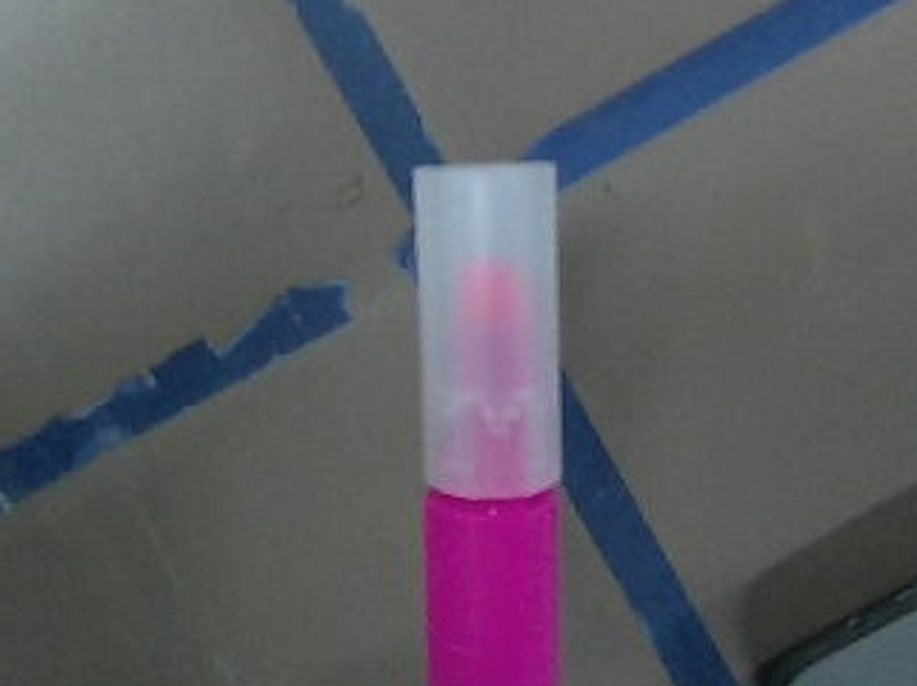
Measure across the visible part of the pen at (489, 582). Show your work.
Actual span ~ 1.5 cm
Endpoints: (426, 583), (557, 581)
Span in the image = sqrt((557 - 426)**2 + (583 - 581)**2) = 131 px
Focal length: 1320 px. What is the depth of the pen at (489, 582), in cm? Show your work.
Depth = focal length * actual span / span in the image = 1320 * 1.5 / 131 = 15.1 cm
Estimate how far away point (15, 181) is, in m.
0.22
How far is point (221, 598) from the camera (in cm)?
22.9
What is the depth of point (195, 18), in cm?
21.6
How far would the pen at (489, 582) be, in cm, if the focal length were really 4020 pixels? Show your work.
Depth = focal length * actual span / span in the image = 4020 * 1.5 / 131 = 46.0 cm
